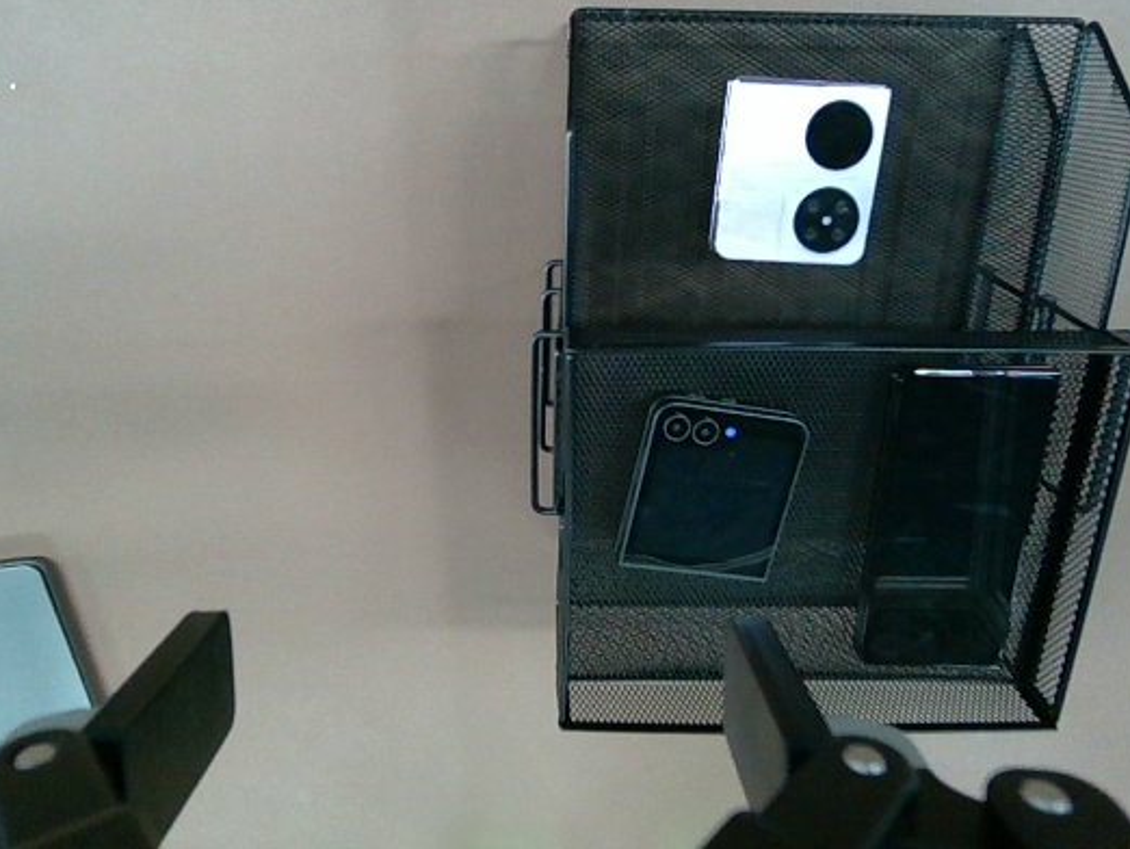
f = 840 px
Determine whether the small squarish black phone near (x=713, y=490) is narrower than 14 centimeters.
yes

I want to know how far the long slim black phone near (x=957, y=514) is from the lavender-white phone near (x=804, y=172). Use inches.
Somewhere around 6.9 inches.

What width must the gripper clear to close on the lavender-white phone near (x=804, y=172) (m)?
Around 0.074 meters, I'd say.

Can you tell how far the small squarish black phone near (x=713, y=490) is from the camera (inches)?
About 14.9 inches.

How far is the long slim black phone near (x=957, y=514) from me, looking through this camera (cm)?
It's 39.1 centimeters away.

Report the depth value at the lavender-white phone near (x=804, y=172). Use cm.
I'd estimate 38.6 centimeters.

